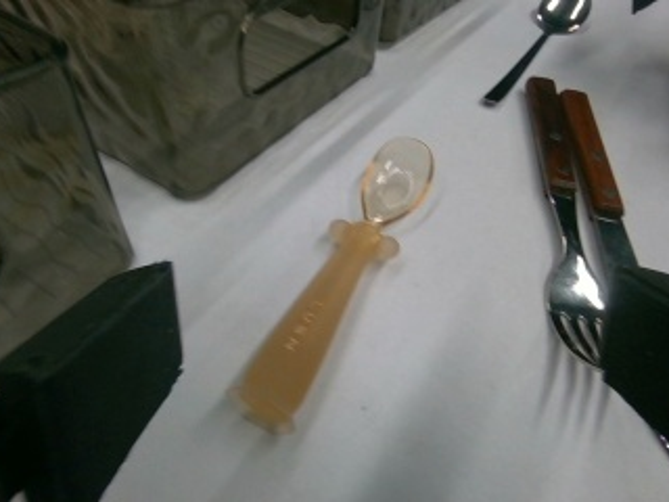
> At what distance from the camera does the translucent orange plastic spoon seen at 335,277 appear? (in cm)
15.1 cm
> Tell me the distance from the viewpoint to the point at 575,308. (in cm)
16.3 cm
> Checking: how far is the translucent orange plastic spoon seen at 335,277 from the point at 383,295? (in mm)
23 mm
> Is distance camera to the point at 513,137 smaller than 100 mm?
No
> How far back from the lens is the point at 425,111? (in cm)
24.3 cm
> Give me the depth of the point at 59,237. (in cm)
12.9 cm
